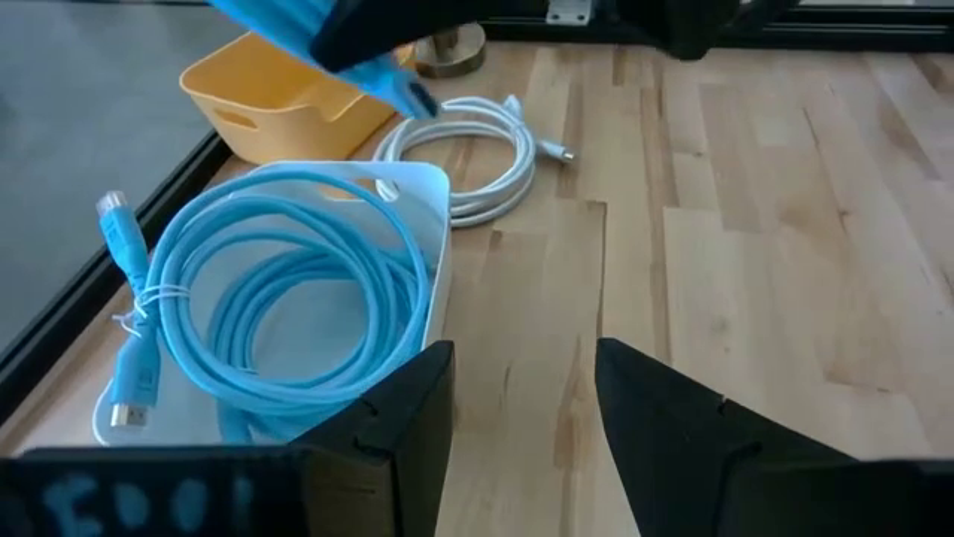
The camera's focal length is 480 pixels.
Q: For lining up with the yellow bin seen at <286, 114>, which lateral direction is correct for the gripper?
A: left
Q: Direction in the image for moving the yellow bin seen at <286, 114> to the white bin seen at <313, 325>? Answer up or down.
A: down
Q: Which way — left or right — should the gripper slide to avoid the white bin seen at <313, 325>?
A: right
